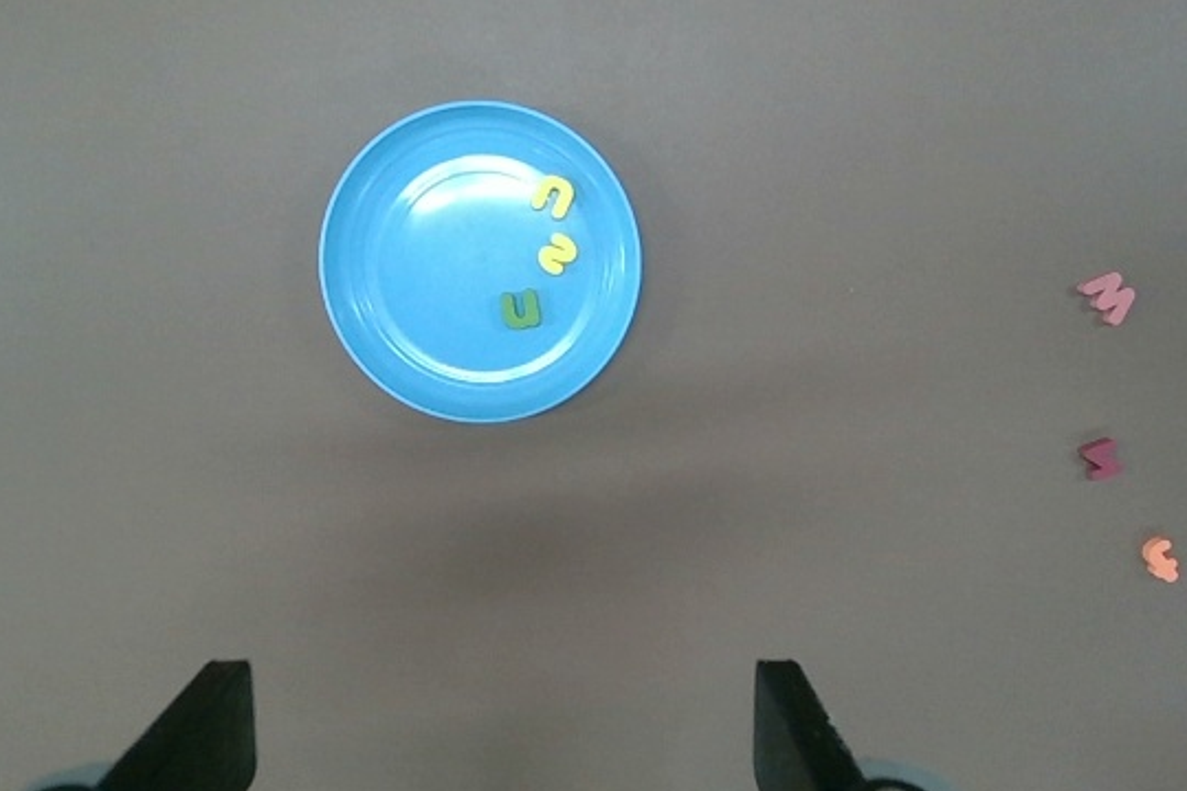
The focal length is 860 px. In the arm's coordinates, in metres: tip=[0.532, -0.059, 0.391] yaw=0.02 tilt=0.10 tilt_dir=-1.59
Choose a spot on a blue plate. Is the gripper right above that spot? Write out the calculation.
Blue plate: pixel (478, 238)
Where the gripper would land: (546, 339)
Error right in the picture: about -0.042 m
Error up in the picture: about 0.065 m
Picture right, in the arm's axes = (cos(yaw), sin(yaw)) = (cos(0.02), sin(0.02)) = (1.000, 0.020)
Picture up, in the arm's axes = (-sin(yaw), cos(yaw)) = (-0.020, 1.000)
Move = error right * picture right + error up * picture up = -0.042 * (1.000, 0.020) + 0.065 * (-0.020, 1.000) = (-0.043, 0.064) m
Target = tip + move = (0.532, -0.059) + (-0.043, 0.064) = (0.489, 0.005) m
Distance to move = sqrt((-0.043)^2 + 0.064^2) = 0.077 m
Lined up (within 0.02 m)? 0.077 >= 0.02, so no
